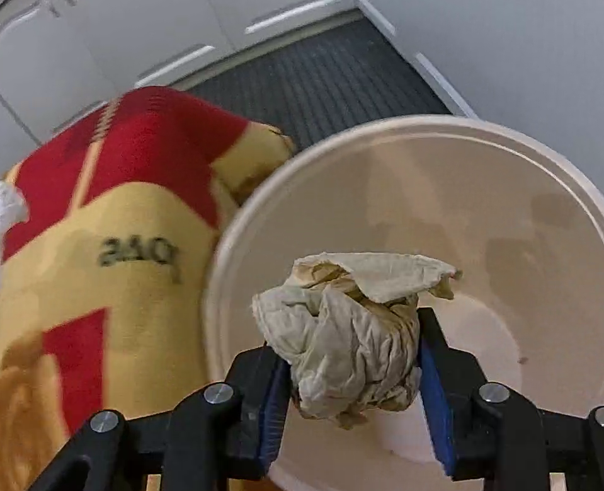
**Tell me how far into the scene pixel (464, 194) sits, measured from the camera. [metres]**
Approximately 0.297 m.

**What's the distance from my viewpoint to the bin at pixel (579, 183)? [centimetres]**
Approximately 19.6 cm.

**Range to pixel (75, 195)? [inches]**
Approximately 9.7 in.

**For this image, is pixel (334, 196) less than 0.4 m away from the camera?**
Yep.

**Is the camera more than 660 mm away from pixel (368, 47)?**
Yep.

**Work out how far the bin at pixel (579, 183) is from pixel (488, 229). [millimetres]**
Approximately 119 mm.

